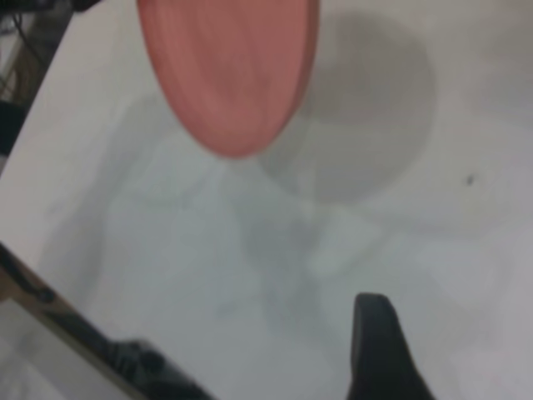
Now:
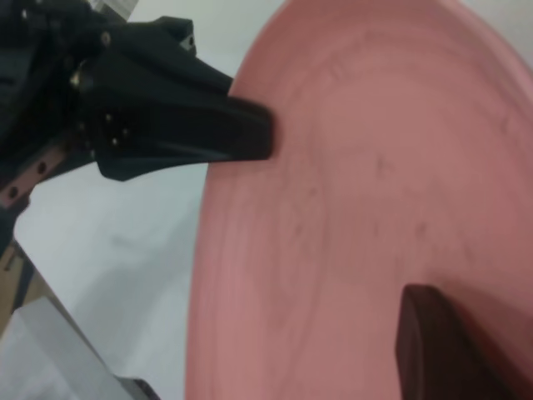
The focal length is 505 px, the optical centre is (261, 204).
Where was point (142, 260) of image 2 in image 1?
[132, 227]
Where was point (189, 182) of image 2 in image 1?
[171, 149]
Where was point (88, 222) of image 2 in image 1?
[70, 200]
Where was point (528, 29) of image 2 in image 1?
out of view
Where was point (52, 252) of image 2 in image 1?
[35, 233]
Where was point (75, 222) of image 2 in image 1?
[56, 202]
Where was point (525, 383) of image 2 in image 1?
on the gripper
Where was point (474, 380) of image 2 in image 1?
on the gripper
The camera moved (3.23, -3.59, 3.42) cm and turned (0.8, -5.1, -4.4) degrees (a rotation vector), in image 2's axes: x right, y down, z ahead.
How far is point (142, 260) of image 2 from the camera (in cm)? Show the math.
Match in image 1: (132, 227)
Lens distortion: small
Corrected for the turn = (132, 227) rotated by (-0.8, 5.1, 4.4) degrees = (177, 225)
Shift in x = 177 - 142 = 35 px
Pixels from centre = 177 - 261 = -84 px
Depth = (focal length * move right - pixels from centre * move ahead) / shift = (505 * 3.23 - (-84) * 3.42) / 35 = (1631.15 - (-287.28)) / 35 = 1918.43 / 35 = 54.8 cm
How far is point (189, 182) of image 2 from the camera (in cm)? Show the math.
Match in image 1: (171, 149)
Lens distortion: small
Corrected for the turn = (171, 149) rotated by (-0.8, 5.1, 4.4) degrees = (221, 152)
Shift in x = 221 - 189 = 32 px
Pixels from centre = 221 - 261 = -40 px
Depth = (focal length * move right - pixels from centre * move ahead) / shift = (505 * 3.23 - (-40) * 3.42) / 32 = (1631.15 - (-136.8)) / 32 = 1767.95 / 32 = 55.2 cm
